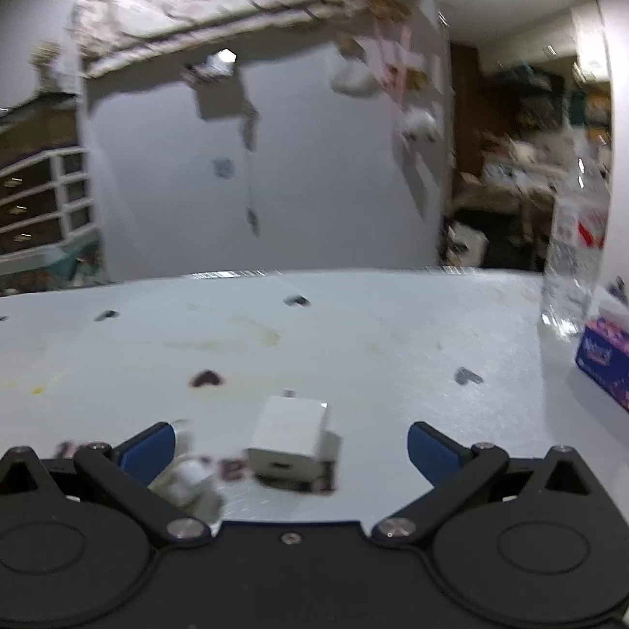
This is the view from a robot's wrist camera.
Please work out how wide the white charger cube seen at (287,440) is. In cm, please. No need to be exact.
4 cm
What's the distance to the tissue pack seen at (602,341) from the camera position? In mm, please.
245 mm
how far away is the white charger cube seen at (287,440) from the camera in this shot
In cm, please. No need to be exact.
21 cm
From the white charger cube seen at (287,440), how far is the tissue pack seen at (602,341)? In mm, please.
299 mm
